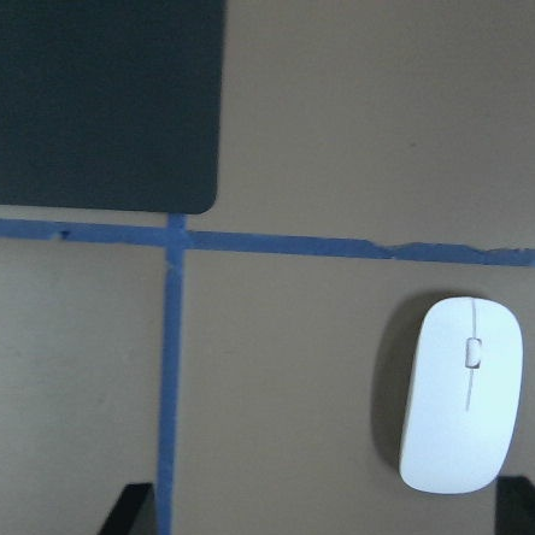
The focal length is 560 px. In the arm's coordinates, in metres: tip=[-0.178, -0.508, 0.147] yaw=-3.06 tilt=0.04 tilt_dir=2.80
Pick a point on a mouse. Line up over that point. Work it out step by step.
Mouse: pixel (466, 366)
Spot straight below the gripper: (293, 361)
Offset right in the picture: about 0.086 m
Offset up in the picture: about 0.001 m
Picture right, in the arm's axes = (cos(yaw), sin(yaw)) = (cos(-3.06), sin(-3.06)) = (-0.997, -0.082)
Picture up, in the arm's axes = (-sin(yaw), cos(yaw)) = (0.082, -0.997)
Move = offset right * picture right + offset up * picture up = 0.086 * (-0.997, -0.082) + 0.001 * (0.082, -0.997) = (-0.086, -0.008) m
Target = tip + move = (-0.178, -0.508) + (-0.086, -0.008) = (-0.264, -0.516) m
Distance to move = sqrt((-0.086)^2 + (-0.008)^2) = 0.086 m
Lined up before the move (within 0.02 m)? 0.086 >= 0.02, so no
